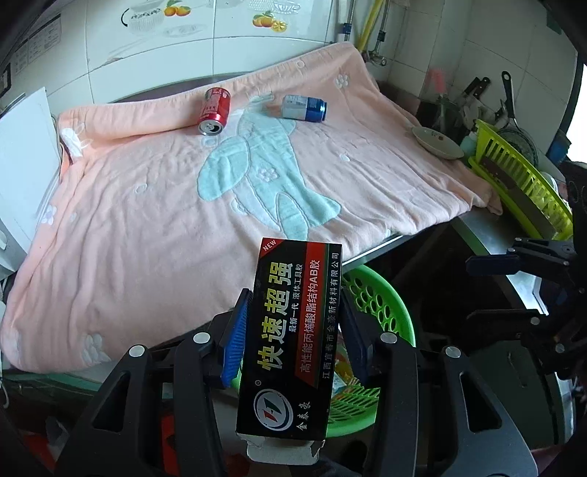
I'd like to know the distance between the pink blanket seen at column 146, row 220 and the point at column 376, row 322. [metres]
0.311 m
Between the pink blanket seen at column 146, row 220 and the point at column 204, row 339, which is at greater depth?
the pink blanket seen at column 146, row 220
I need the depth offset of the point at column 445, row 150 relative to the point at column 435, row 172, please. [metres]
0.095 m
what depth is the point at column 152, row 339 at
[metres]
0.174 m
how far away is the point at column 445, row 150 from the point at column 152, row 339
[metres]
0.804 m
